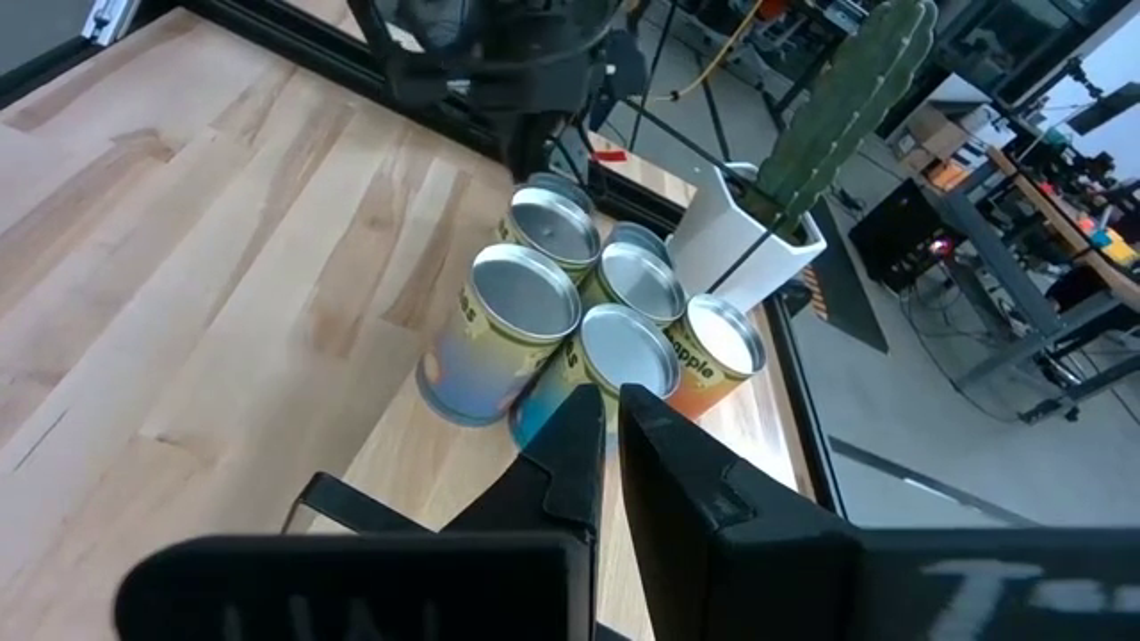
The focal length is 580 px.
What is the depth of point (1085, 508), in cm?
275.2
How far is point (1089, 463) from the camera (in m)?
3.128
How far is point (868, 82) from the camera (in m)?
0.468
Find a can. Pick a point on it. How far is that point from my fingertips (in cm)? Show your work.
Where the fingertips would meet: at (621, 418), depth ≈ 10.9 cm
Can: at (517, 314), depth ≈ 30.7 cm
Ahead = object depth - fingertip depth = 30.7 - 10.9 = 19.8 cm
Right of the fingertips ≈ -3.6 cm
Down from the fingertips ≈ -2.1 cm
Straight-line distance = sqrt(ahead^2 + right^2 + down^2) = sqrt(19.8^2 + (-3.6)^2 + (-2.1)^2) = 20.2 cm
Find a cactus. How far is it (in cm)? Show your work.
Location: (861, 88)
Edges: (815, 86), (870, 130)
Apparent size = sqrt((870 - 815)^2 + (130 - 86)^2) = 70 px
Real size ≈ 6.1 cm
Distance from the camera = focal length * real size / apparent size = 580 * 6.1 / 70 = 50.5 cm
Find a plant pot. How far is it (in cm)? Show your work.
Location: (718, 232)
Edges: (681, 222), (794, 275)
Apparent size = sqrt((794 - 681)^2 + (275 - 222)^2) = 125 px
Real size ≈ 12.6 cm
Distance from the camera = focal length * real size / apparent size = 580 * 12.6 / 125 = 58.5 cm
